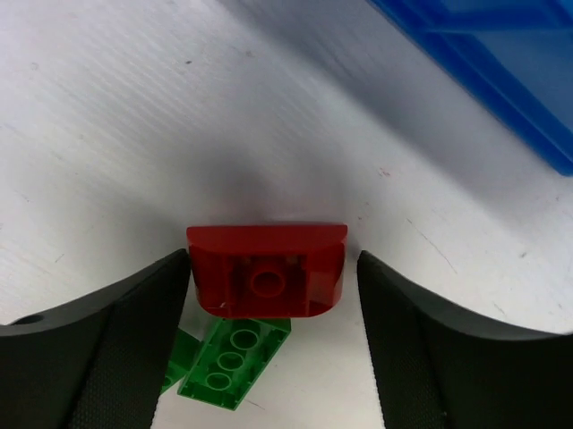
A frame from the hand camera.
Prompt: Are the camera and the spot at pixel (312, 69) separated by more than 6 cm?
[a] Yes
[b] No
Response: a

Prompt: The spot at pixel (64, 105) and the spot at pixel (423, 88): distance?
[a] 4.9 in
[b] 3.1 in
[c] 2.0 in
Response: a

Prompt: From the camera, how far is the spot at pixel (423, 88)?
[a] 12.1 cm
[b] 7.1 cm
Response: a

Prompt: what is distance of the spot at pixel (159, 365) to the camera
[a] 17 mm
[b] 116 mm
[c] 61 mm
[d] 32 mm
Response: b

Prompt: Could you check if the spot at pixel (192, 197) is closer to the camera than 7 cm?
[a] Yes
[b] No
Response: b

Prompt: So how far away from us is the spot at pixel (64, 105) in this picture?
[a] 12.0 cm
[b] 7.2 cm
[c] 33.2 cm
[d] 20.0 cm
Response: a

